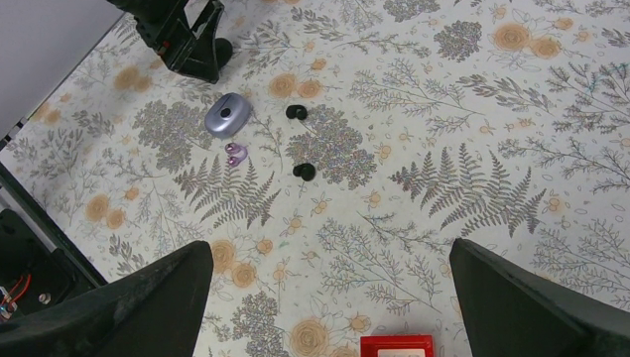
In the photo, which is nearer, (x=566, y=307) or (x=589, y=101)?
(x=566, y=307)

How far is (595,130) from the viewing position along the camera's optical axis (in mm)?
423

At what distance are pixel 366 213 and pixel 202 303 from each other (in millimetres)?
338

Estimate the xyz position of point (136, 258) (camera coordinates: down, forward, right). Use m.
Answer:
(0.100, 0.541, -0.223)

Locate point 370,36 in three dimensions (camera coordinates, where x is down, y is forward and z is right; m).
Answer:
(-0.187, 0.569, 0.074)

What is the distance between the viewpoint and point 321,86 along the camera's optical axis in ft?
1.84

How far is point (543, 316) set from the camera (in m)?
0.08

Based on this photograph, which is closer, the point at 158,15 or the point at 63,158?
the point at 158,15

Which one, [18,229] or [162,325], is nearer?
[162,325]

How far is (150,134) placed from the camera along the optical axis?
625mm

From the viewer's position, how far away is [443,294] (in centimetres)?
40.5

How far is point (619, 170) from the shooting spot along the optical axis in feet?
1.31

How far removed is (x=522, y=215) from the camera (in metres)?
0.41

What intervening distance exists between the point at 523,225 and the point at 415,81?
21.2cm

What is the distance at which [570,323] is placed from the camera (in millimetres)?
73

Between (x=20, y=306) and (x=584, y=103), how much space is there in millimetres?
716

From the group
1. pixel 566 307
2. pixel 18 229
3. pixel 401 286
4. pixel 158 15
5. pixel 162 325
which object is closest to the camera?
pixel 566 307

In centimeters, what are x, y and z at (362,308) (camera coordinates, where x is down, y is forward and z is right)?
(13.1, 42.4, 4.8)

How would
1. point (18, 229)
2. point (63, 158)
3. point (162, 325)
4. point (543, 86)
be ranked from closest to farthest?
point (162, 325) < point (543, 86) < point (18, 229) < point (63, 158)

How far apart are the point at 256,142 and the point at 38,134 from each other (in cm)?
40.0

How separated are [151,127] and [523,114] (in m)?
0.49

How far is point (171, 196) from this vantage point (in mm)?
564

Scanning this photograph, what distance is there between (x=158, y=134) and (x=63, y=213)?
17.3cm
